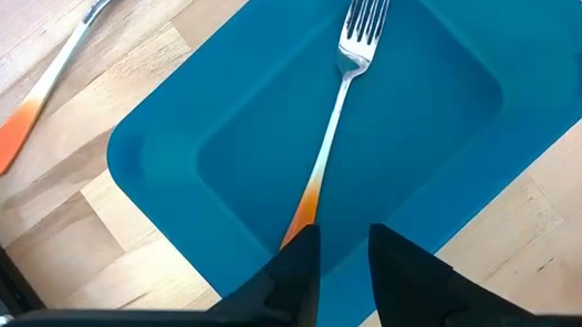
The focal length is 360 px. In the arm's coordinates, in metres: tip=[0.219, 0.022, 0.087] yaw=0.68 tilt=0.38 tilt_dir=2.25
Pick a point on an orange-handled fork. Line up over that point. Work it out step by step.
Orange-handled fork: at (362, 30)
Spot straight below the gripper: (328, 214)
Gap right in the picture ≈ 0.019 m
Gap up in the picture ≈ 0.105 m
Picture right, in the arm's axes = (cos(yaw), sin(yaw)) = (cos(0.68), sin(0.68)) = (0.778, 0.629)
Picture up, in the arm's axes = (-sin(yaw), cos(yaw)) = (-0.629, 0.778)
Move = gap right · picture right + gap up · picture up = 0.019 · (0.778, 0.629) + 0.105 · (-0.629, 0.778) = (-0.051, 0.094) m
Goal = tip + move = (0.219, 0.022) + (-0.051, 0.094) = (0.168, 0.116) m
Length of the move = √((-0.051)² + 0.094²) = 0.107 m
Lined up before moving (within 0.02 m)? 0.107 ≥ 0.02, so no
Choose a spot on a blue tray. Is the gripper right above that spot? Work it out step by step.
Blue tray: at (497, 65)
Spot straight below the gripper: (328, 214)
Gap right in the picture ≈ 0.096 m
Gap up in the picture ≈ 0.084 m
Picture right, in the arm's axes = (cos(yaw), sin(yaw)) = (cos(0.68), sin(0.68)) = (0.778, 0.629)
Picture up, in the arm's axes = (-sin(yaw), cos(yaw)) = (-0.629, 0.778)
Move = gap right · picture right + gap up · picture up = 0.096 · (0.778, 0.629) + 0.084 · (-0.629, 0.778) = (0.022, 0.126) m
Goal = tip + move = (0.219, 0.022) + (0.022, 0.126) = (0.241, 0.148) m
Length of the move = √(0.022² + 0.126²) = 0.128 m
Lined up (within 0.02 m)? 0.128 ≥ 0.02, so no
